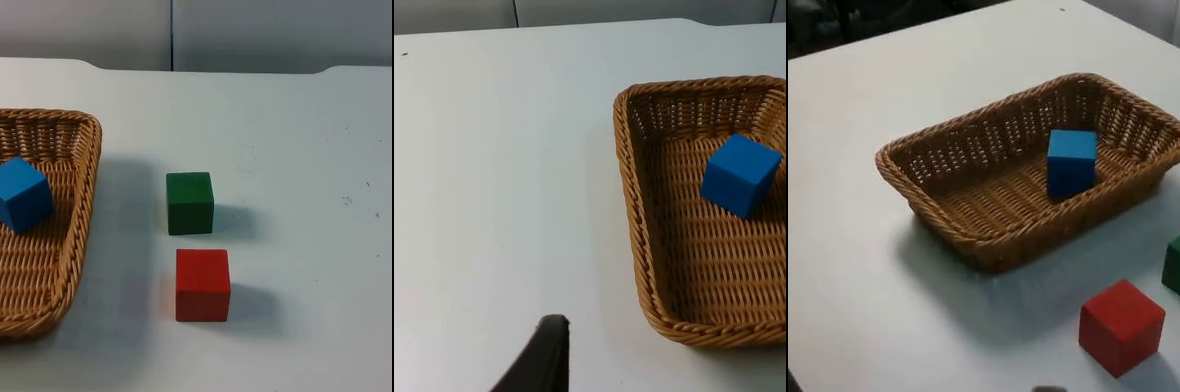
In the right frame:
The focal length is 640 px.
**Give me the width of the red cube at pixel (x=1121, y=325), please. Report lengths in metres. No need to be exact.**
0.07 metres.

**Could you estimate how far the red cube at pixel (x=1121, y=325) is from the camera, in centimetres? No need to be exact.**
50 centimetres.

